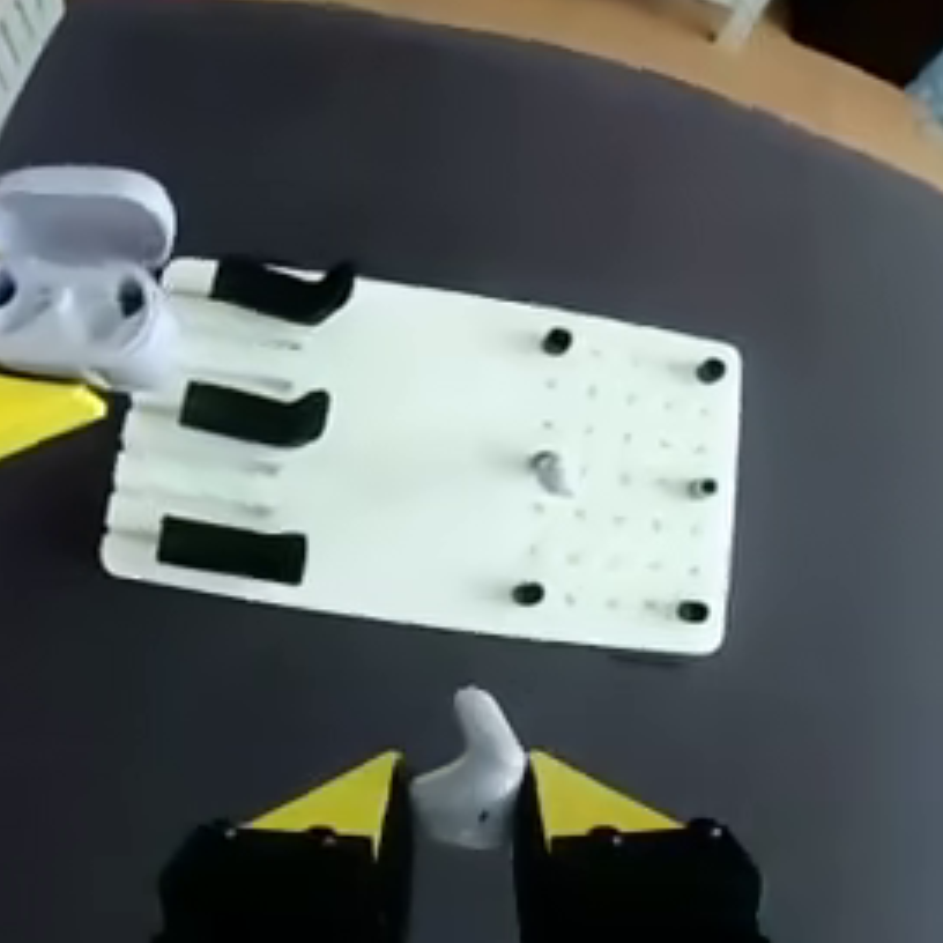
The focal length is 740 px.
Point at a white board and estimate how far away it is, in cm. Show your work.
Pixel: (417, 504)
Edge pixels: (408, 621), (455, 295)
Apparent size = √((455 − 408)² + (621 − 295)²) = 329 px
Actual size ≈ 15.6 cm
Distance from the camera = focal length × actual size / apparent size = 740 × 15.6 / 329 = 35.1 cm
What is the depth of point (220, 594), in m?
0.319
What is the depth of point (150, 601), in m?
0.315
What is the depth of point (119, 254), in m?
0.136
